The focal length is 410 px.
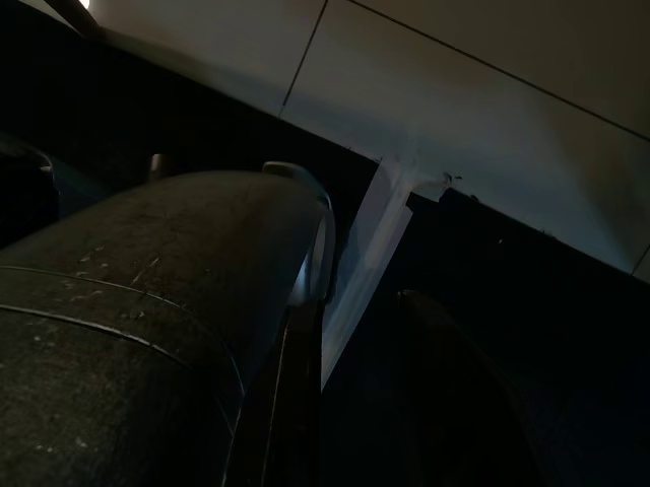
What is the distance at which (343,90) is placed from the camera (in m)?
0.610

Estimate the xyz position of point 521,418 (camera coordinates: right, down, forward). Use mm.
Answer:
(31, 28, 66)

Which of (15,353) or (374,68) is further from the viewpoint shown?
(374,68)

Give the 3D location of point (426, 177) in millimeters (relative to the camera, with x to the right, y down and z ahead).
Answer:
(150, -92, 614)

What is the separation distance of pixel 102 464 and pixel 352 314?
0.586m

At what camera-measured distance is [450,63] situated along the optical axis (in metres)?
0.592

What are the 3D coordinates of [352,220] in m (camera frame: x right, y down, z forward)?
(0.044, -0.028, 0.638)

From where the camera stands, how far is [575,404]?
0.651 meters

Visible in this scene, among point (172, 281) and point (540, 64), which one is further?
point (540, 64)

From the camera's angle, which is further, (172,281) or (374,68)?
(374,68)

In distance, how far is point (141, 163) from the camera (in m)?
0.657

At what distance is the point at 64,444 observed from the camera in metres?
0.084

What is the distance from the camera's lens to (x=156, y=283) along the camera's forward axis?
93mm

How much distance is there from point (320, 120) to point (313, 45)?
108 mm

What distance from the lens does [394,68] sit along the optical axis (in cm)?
59.9

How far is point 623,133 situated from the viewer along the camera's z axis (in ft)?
1.919

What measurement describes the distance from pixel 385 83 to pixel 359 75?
4.0 cm

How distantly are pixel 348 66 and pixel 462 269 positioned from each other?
34.7 centimetres

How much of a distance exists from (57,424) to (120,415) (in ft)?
0.038

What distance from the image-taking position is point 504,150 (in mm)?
599

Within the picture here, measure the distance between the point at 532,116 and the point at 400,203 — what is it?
0.223 m
